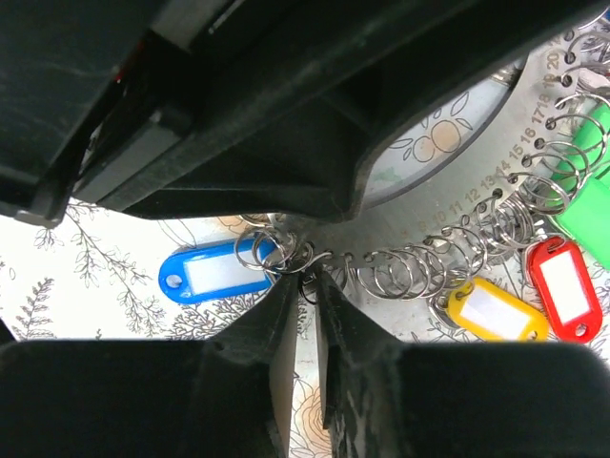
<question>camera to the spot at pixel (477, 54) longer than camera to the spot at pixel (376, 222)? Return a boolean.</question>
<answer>False</answer>
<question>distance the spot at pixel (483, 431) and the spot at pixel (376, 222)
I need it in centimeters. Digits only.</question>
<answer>12.3</answer>
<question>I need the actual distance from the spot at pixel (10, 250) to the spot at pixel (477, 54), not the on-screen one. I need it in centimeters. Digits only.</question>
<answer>17.8</answer>
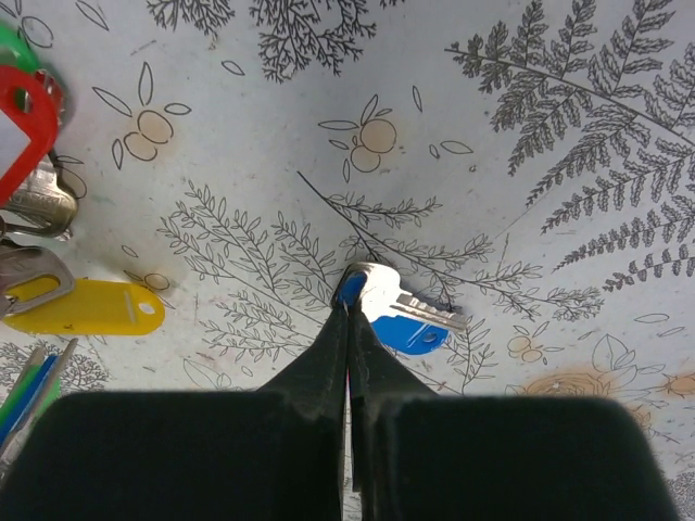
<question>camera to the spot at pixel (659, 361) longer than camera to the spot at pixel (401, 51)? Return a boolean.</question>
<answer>True</answer>
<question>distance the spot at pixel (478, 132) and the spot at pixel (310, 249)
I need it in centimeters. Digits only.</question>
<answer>6.2</answer>
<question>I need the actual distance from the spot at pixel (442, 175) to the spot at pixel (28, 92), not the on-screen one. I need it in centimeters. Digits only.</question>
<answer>10.6</answer>
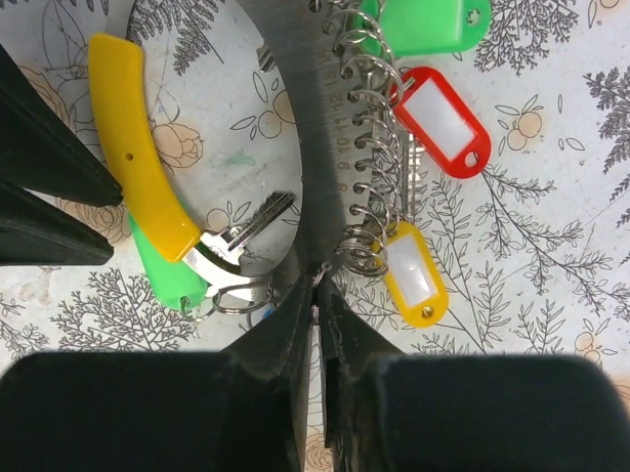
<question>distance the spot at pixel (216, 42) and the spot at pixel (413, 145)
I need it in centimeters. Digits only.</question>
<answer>8.0</answer>
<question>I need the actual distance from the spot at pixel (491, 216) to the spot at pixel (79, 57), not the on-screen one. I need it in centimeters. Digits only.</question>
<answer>16.5</answer>
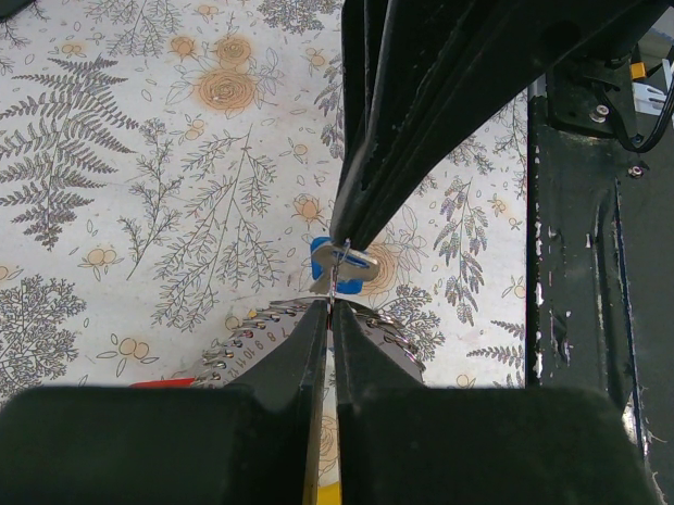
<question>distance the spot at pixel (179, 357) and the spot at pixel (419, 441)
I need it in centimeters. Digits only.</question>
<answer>22.9</answer>
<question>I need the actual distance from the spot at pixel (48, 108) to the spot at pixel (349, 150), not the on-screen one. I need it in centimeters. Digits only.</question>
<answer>26.7</answer>
